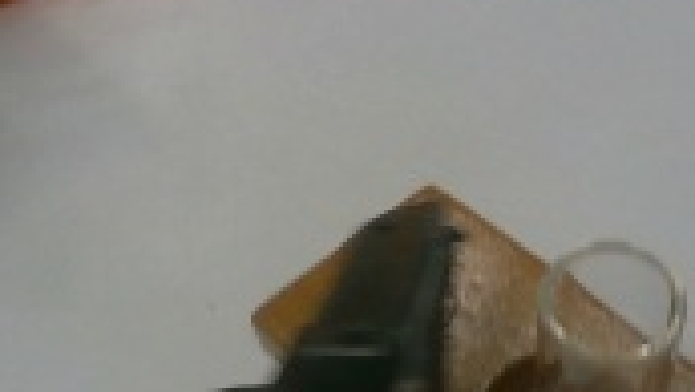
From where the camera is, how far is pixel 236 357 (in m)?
0.232

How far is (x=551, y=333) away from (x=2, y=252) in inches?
9.43

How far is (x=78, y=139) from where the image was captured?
0.311 metres

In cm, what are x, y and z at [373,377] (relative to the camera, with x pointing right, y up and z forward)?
(0.2, -1.5, 7.4)

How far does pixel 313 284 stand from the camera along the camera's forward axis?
10.9 centimetres

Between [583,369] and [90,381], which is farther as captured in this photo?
[90,381]

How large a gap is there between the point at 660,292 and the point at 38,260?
233 mm

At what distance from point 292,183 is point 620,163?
0.322 ft

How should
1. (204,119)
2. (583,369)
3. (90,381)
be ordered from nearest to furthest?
(583,369)
(90,381)
(204,119)

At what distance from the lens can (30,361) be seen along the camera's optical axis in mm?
247

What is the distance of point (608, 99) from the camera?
10.58 inches

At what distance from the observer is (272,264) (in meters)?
0.252

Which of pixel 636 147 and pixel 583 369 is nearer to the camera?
pixel 583 369

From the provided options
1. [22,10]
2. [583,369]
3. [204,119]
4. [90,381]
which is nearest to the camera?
[583,369]

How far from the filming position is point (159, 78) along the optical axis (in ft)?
1.072

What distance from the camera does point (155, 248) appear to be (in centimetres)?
26.7

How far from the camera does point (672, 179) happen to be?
0.239 meters

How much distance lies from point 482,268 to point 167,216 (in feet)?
0.602

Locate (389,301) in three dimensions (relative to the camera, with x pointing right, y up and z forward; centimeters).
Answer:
(0.4, -1.0, 8.2)

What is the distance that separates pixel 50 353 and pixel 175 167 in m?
0.071

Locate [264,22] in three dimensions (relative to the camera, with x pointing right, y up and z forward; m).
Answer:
(-0.029, 0.064, 0.338)

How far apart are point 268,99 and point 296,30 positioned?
3.8 centimetres
